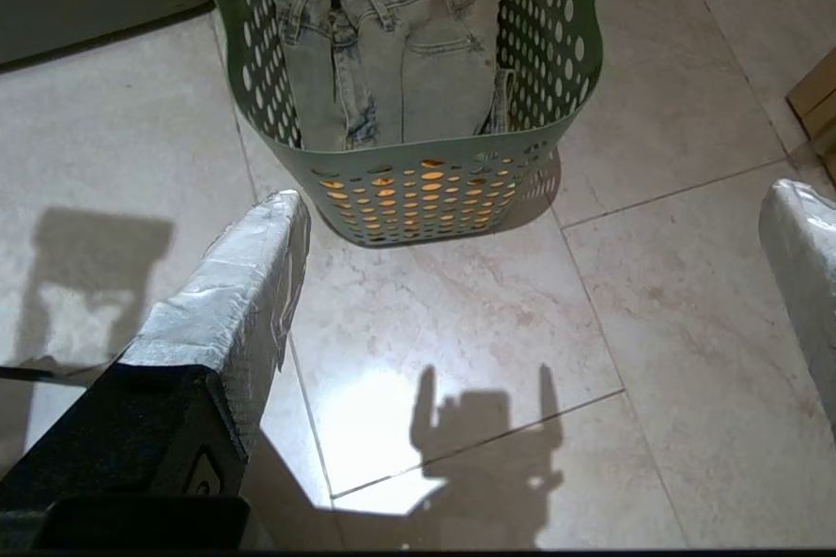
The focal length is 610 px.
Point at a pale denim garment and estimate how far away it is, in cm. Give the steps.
Pixel: (390, 52)
Opposite edges: (283, 39), (497, 11)
Size in the image = √((497 − 283)² + (39 − 11)²) = 216 px
Real size ≈ 23.7 cm
Distance from the camera = focal length × real size ÷ size in the image = 610 × 23.7 ÷ 216 = 66.9 cm
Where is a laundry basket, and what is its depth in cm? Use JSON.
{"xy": [427, 190], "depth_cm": 53.4}
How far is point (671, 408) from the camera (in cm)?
70.6
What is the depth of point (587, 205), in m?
0.776
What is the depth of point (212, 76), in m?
0.786
